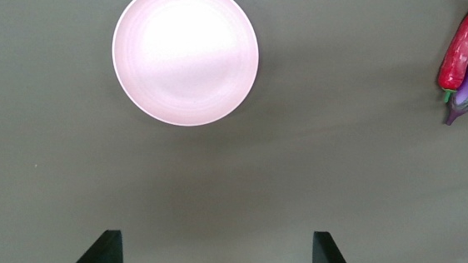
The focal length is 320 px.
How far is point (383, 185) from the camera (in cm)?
55.6
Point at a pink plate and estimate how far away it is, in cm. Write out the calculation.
Position in the image: (185, 50)
Endpoints: (113, 53), (257, 53)
Size in the image = 257 - 113 = 144 px
True size ≈ 19.7 cm
Depth = focal length × true size / size in the image = 320 × 19.7 / 144 = 43.8 cm
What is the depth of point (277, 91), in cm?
49.1
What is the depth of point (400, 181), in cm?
55.5
